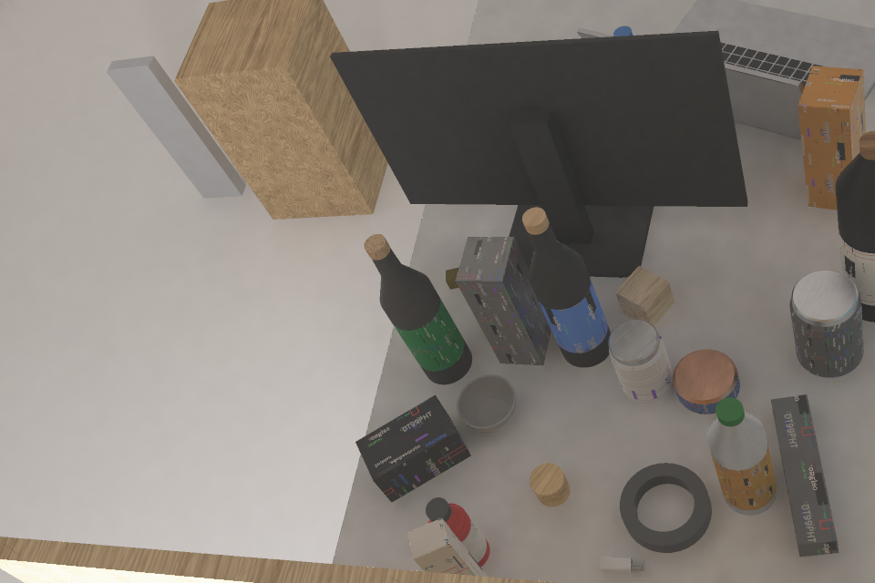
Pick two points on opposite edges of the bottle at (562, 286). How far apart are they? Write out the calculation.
Physical size: about 7.5 cm
Edge pixels: (537, 298), (589, 275)
Apparent size = sqrt((589 - 537)^2 + (298 - 275)^2) = 57 px
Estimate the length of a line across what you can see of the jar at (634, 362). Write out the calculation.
Physical size: about 6.8 cm
Edge pixels: (615, 369), (665, 352)
Apparent size = sqrt((665 - 615)^2 + (369 - 352)^2) = 53 px
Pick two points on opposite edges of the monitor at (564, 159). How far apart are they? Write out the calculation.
Physical size: about 52.6 cm
Edge pixels: (392, 169), (738, 150)
Apparent size = sqrt((738 - 392)^2 + (169 - 150)^2) = 347 px
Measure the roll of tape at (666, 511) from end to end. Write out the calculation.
Physical size: about 11.6 cm
Edge pixels: (649, 466), (682, 549)
Apparent size = sqrt((682 - 649)^2 + (549 - 466)^2) = 89 px
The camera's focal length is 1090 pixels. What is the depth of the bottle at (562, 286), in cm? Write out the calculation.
Distance from the camera = focal length * physical size / apparent size = 1090 * 7.5 / 57 = 143.4 cm
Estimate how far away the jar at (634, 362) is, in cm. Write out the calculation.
Distance from the camera = focal length * physical size / apparent size = 1090 * 6.8 / 53 = 139.8 cm
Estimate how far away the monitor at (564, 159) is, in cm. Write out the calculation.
Distance from the camera = focal length * physical size / apparent size = 1090 * 52.6 / 347 = 165.2 cm
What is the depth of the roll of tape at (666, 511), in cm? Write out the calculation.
Distance from the camera = focal length * physical size / apparent size = 1090 * 11.6 / 89 = 142.1 cm
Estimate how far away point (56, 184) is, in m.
3.697
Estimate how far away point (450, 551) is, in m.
1.270
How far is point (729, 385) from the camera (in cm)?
143.0
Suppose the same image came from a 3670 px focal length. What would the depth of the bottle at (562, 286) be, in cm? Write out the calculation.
Distance from the camera = focal length * physical size / apparent size = 3670 * 7.5 / 57 = 482.9 cm
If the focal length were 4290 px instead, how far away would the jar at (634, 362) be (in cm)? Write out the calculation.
Distance from the camera = focal length * physical size / apparent size = 4290 * 6.8 / 53 = 550.4 cm
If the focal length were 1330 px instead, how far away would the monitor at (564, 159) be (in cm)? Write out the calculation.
Distance from the camera = focal length * physical size / apparent size = 1330 * 52.6 / 347 = 201.6 cm
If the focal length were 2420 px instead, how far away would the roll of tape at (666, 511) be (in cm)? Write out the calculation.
Distance from the camera = focal length * physical size / apparent size = 2420 * 11.6 / 89 = 315.4 cm
